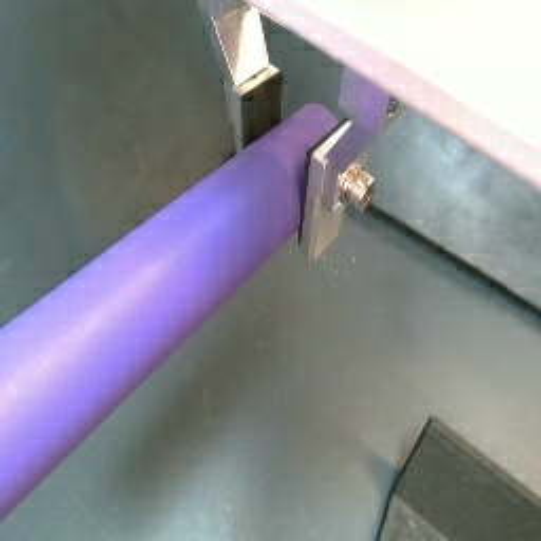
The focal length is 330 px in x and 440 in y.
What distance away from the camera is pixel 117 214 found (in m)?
0.24

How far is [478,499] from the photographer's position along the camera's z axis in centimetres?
16.9

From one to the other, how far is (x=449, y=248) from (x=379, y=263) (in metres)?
0.06

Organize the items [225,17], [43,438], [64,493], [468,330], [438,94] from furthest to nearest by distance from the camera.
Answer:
[468,330] > [64,493] > [225,17] > [43,438] > [438,94]

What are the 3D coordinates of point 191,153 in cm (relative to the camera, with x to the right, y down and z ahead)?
(-6.1, -7.5, 27.5)

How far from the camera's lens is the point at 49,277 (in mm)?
209

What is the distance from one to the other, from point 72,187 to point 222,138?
12.9cm

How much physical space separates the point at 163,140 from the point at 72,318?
0.600 feet

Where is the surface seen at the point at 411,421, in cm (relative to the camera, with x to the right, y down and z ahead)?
(9.4, 7.2, 21.1)

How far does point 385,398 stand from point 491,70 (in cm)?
18.6

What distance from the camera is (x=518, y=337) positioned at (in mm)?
242

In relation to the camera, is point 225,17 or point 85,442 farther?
point 85,442

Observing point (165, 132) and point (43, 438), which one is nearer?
point (43, 438)

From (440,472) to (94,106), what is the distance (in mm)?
273

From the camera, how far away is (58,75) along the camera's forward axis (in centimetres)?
21.1

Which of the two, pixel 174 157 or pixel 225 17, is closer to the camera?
pixel 225 17

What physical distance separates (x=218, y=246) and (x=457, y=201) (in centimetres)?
21.9

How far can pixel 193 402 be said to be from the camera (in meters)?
0.21

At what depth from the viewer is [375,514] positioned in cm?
18.7

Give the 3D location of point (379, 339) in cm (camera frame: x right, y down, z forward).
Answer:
(8.2, 3.5, 23.6)

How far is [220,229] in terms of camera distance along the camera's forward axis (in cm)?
12.1

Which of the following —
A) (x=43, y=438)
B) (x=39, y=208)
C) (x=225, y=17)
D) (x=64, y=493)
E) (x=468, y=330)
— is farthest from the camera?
(x=468, y=330)

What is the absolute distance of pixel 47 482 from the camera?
186 millimetres
